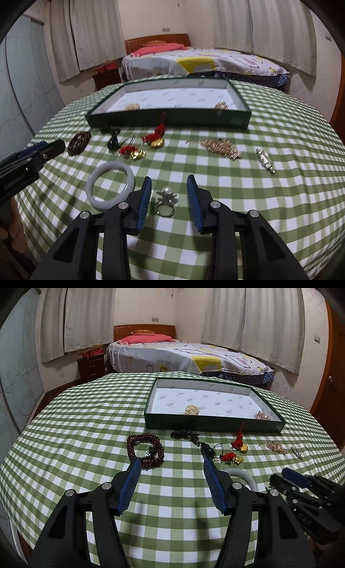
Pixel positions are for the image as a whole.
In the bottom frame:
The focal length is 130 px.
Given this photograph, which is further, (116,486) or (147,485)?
(147,485)

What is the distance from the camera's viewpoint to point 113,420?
268 mm

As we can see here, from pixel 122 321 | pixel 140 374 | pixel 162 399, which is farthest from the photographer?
pixel 122 321

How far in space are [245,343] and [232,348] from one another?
214 millimetres

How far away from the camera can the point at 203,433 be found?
0.249 meters

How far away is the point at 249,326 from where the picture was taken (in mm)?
1194

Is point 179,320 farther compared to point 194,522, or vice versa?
point 179,320

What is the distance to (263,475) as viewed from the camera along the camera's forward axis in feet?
0.562

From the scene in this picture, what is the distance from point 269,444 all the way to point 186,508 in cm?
21.3

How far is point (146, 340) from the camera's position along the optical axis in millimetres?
1759

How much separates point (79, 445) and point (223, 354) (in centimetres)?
124.0

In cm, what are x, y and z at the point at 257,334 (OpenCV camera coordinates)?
(111.2, -121.9, 116.2)

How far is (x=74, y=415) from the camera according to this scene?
279mm

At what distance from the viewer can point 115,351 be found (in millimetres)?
1541

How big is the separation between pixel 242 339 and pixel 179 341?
135.2cm

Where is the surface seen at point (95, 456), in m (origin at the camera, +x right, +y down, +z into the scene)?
(-0.127, 0.048, 0.190)

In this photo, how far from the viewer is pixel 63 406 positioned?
31.8 cm

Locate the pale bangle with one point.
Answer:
[245,475]
